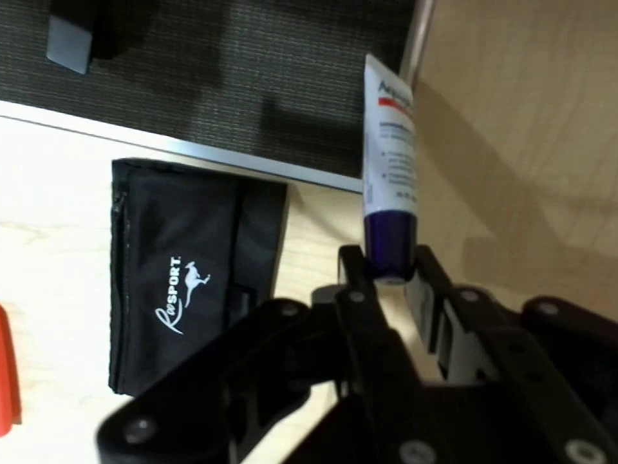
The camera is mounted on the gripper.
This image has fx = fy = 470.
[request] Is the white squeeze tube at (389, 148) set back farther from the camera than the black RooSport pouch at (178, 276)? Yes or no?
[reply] no
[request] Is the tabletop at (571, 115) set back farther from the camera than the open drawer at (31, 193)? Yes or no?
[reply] no
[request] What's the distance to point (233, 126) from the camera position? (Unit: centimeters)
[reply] approx. 98.3 cm
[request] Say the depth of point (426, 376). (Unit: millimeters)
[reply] approx. 254 mm
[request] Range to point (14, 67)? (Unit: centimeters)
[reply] approx. 94.1 cm
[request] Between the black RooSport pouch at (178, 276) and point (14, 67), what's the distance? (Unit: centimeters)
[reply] approx. 89.5 cm
